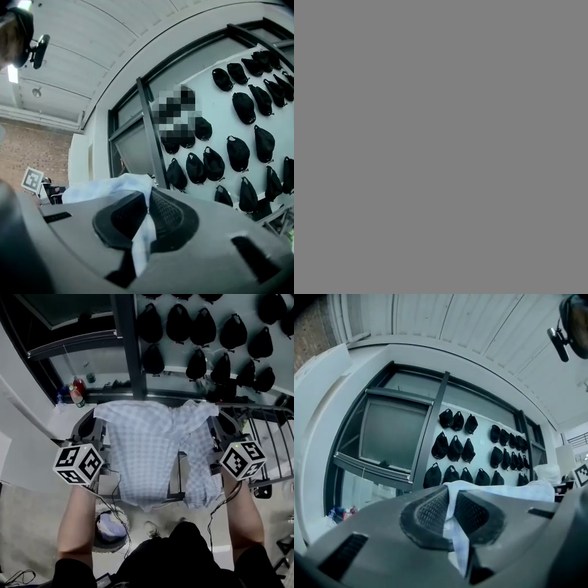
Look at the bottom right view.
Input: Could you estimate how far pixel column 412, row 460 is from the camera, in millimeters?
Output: From where the picture was taken, pixel column 412, row 460 is about 908mm away.
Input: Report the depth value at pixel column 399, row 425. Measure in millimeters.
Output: In camera coordinates, pixel column 399, row 425 has a depth of 928mm.
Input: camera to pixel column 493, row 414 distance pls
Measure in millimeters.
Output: Measured from the camera, pixel column 493, row 414 is 1292mm away.
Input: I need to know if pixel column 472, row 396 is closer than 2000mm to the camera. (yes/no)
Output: yes
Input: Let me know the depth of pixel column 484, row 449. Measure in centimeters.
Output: The range from the camera to pixel column 484, row 449 is 95.7cm.
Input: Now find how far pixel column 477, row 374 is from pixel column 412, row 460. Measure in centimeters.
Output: The vector from pixel column 412, row 460 to pixel column 477, row 374 has a length of 149.9cm.
